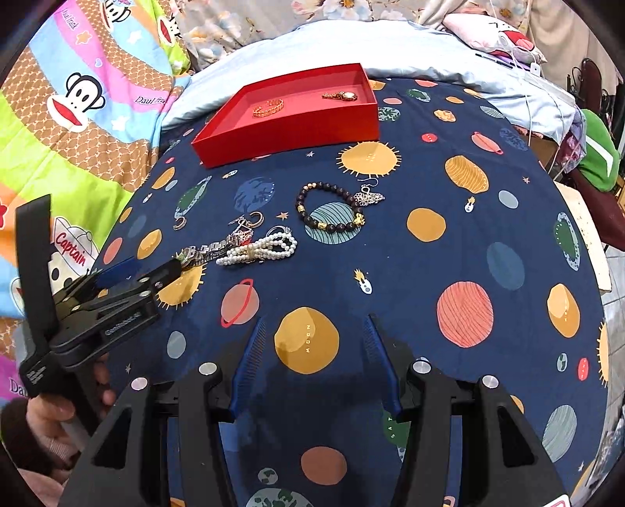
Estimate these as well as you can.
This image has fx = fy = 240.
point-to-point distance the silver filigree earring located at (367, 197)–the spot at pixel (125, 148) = 60.9 centimetres
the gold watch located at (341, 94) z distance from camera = 33.3 centimetres
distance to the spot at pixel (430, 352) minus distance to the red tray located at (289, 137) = -12.2 centimetres
